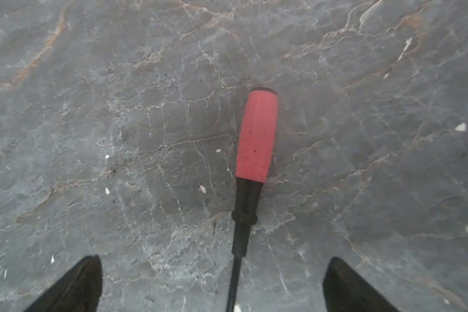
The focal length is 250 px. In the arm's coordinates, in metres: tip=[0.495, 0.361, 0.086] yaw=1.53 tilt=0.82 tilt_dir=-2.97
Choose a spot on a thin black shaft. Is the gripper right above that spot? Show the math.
Thin black shaft: pixel (237, 259)
Going straight down, the gripper lands at: (235, 247)
Offset right in the image ≈ 0.000 m
Offset up in the image ≈ -0.006 m
Image right, in the arm's axes = (cos(yaw), sin(yaw)) = (cos(1.53), sin(1.53)) = (0.041, 0.999)
Image up, in the arm's axes = (-sin(yaw), cos(yaw)) = (-0.999, 0.041)
Move = offset right × image right + offset up × image up = 0.000 × (0.041, 0.999) + (-0.006) × (-0.999, 0.041) = (0.006, 0.000) m
Target = tip + move = (0.495, 0.361) + (0.006, 0.000) = (0.501, 0.361) m
Length of the move = √(0.006² + 0.000²) = 0.006 m
Lined up (within 0.02 m)? 0.006 < 0.02, so yes
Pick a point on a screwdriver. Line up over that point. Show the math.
Screwdriver: pixel (262, 102)
Going straight down, the gripper lands at: (235, 247)
Offset right in the image ≈ 0.022 m
Offset up in the image ≈ 0.081 m
Image right, in the arm's axes = (cos(yaw), sin(yaw)) = (cos(1.53), sin(1.53)) = (0.041, 0.999)
Image up, in the arm's axes = (-sin(yaw), cos(yaw)) = (-0.999, 0.041)
Move = offset right × image right + offset up × image up = 0.022 × (0.041, 0.999) + 0.081 × (-0.999, 0.041) = (-0.080, 0.025) m
Target = tip + move = (0.495, 0.361) + (-0.080, 0.025) = (0.415, 0.386) m
Length of the move = √((-0.080)² + 0.025²) = 0.084 m
Lined up before moving (within 0.02 m)? 0.084 ≥ 0.02, so no
